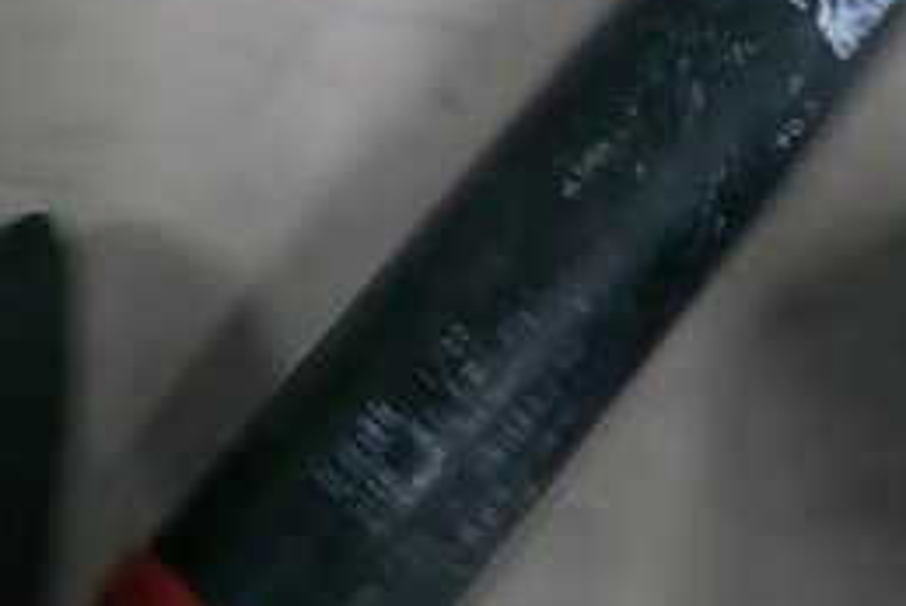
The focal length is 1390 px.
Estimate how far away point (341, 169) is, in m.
0.10
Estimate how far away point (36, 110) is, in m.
0.11
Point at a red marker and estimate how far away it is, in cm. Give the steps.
Pixel: (617, 204)
Endpoints: (415, 233), (620, 392)
Size in pixels = √((620 - 415)² + (392 - 233)²) = 259 px
True size ≈ 1.7 cm
Distance = focal length · true size / size in pixels = 1390 · 1.7 / 259 = 9.1 cm
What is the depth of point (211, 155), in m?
0.11
